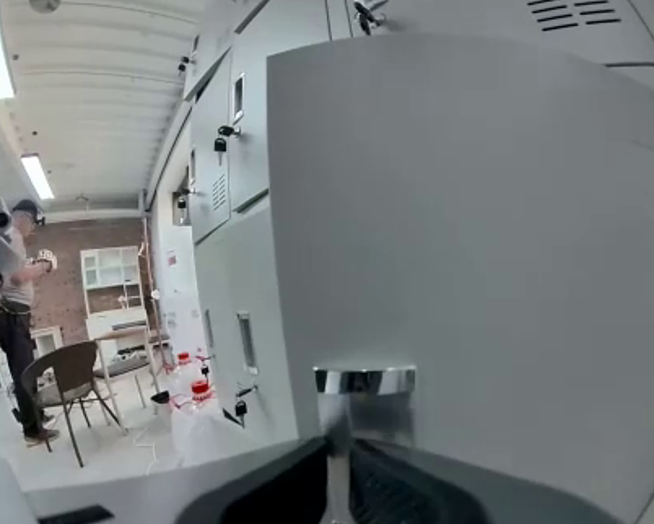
Looking through the camera, the door handle at (361, 381) is about 0.094 metres away.
Looking through the camera, pixel (134, 209) is about 3.878 metres away.
Looking through the camera, pixel (130, 404) is about 1.602 metres away.
Looking through the camera, pixel (259, 423) is about 0.390 metres away.
Looking through the camera, pixel (238, 344) is about 0.465 metres away.
Looking through the camera, pixel (142, 458) is about 0.883 metres away.
Relative to the camera, pixel (153, 127) sits at a depth of 2.644 metres.
Judging by eye, pixel (197, 259) is 0.648 metres from the camera.
